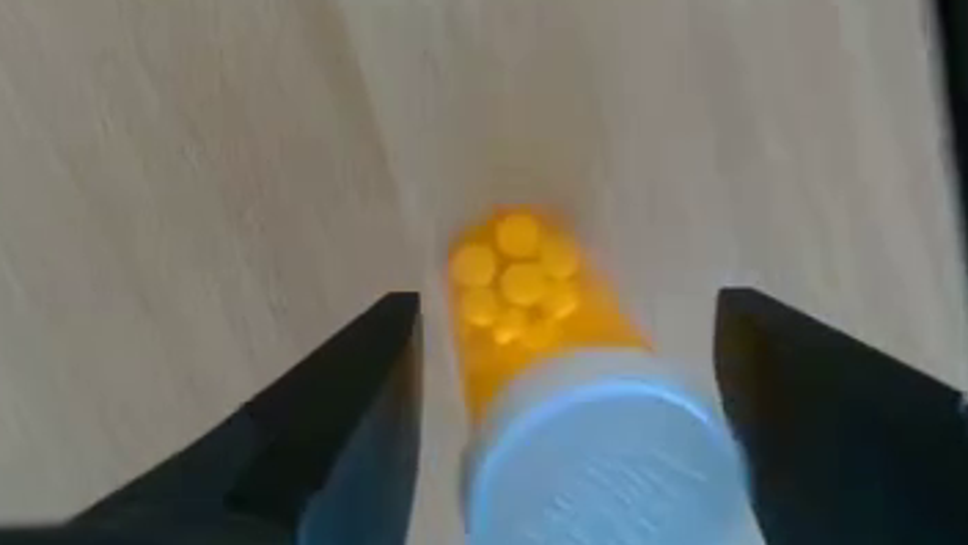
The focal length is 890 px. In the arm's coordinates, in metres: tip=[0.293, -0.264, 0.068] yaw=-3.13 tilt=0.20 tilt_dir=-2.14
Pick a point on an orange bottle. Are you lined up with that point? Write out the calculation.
Orange bottle: at (554, 417)
Going straight down, the gripper lands at: (571, 340)
Error right in the image ≈ -0.007 m
Error up in the image ≈ 0.001 m
Image right, in the arm's axes = (cos(yaw), sin(yaw)) = (cos(-3.13), sin(-3.13)) = (-1.000, -0.012)
Image up, in the arm's axes = (-sin(yaw), cos(yaw)) = (0.012, -1.000)
Move = error right * image right + error up * image up = -0.007 * (-1.000, -0.012) + 0.001 * (0.012, -1.000) = (0.007, -0.001) m
Goal = tip + move = (0.293, -0.264) + (0.007, -0.001) = (0.300, -0.265) m
Length of the move = sqrt(0.007^2 + (-0.001)^2) = 0.007 m
Lined up (within 0.02 m)? 0.007 < 0.02, so yes
